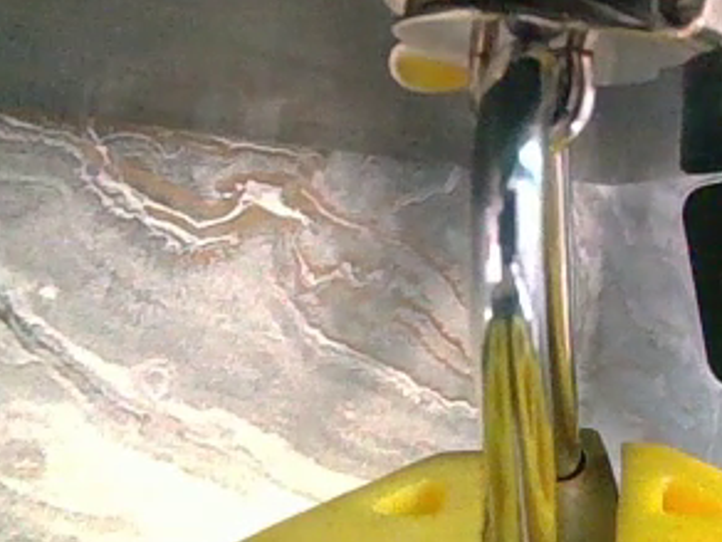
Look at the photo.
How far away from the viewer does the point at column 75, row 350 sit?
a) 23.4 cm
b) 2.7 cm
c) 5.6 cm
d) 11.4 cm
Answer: d
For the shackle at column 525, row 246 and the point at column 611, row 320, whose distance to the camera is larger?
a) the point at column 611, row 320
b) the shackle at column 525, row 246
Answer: a
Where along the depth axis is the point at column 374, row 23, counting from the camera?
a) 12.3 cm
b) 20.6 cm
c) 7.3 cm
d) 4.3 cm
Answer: c
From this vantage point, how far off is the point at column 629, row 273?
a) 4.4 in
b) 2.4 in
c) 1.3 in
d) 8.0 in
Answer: d
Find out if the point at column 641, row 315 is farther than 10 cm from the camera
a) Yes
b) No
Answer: a
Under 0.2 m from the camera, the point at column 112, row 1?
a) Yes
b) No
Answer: a
